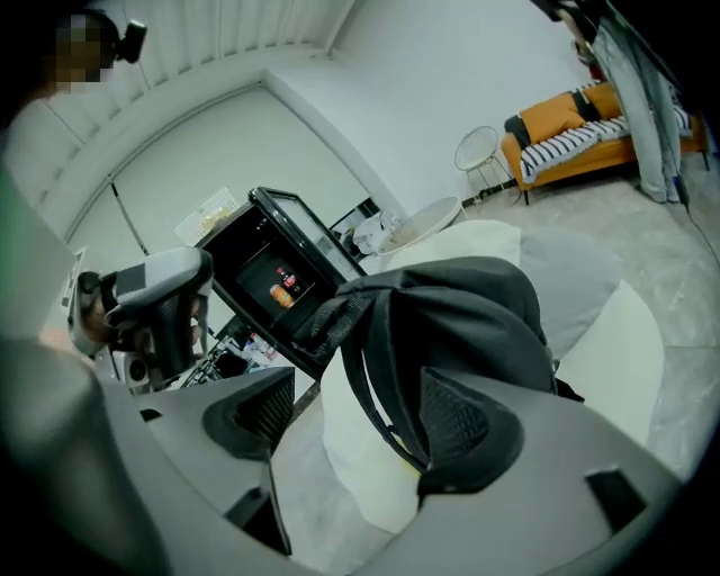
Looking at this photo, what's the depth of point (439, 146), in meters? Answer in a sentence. The range from the camera to point (439, 146) is 1.573 m.
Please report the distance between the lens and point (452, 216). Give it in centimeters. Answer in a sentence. Point (452, 216) has a depth from the camera of 73.0 cm.
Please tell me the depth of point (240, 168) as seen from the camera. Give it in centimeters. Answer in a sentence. Relative to the camera, point (240, 168) sits at a depth of 100.4 cm.
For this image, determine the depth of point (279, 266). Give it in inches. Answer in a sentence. From the viewpoint of this photo, point (279, 266) is 29.8 in away.
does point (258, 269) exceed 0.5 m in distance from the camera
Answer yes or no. yes
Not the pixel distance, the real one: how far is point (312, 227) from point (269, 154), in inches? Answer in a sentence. Taking depth into account, point (312, 227) and point (269, 154) are 37.2 in apart.
